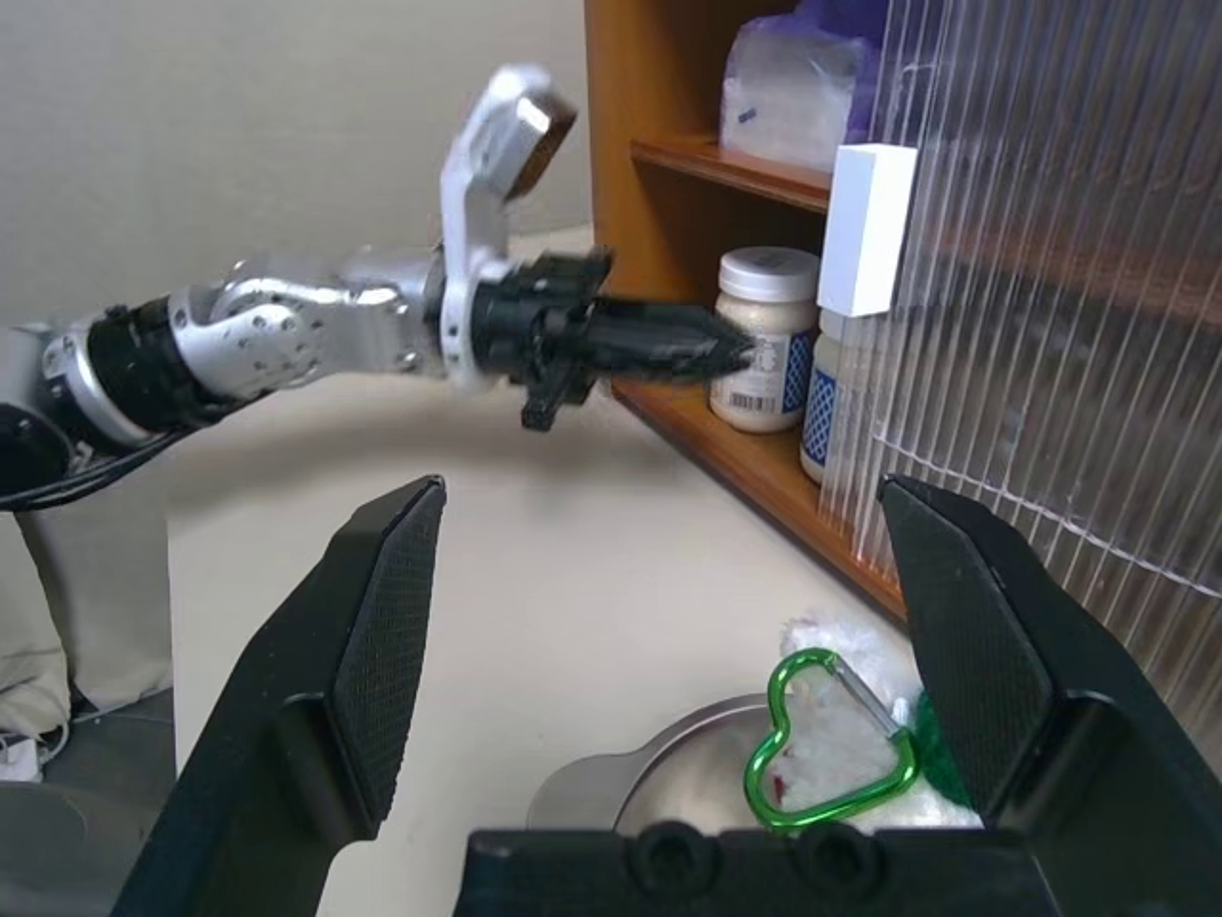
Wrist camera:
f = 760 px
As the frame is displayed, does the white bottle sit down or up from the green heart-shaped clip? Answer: up
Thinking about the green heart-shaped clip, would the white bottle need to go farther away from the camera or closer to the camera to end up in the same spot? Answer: closer
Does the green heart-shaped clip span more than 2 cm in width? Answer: yes
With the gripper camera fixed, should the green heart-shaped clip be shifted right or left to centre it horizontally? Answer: left
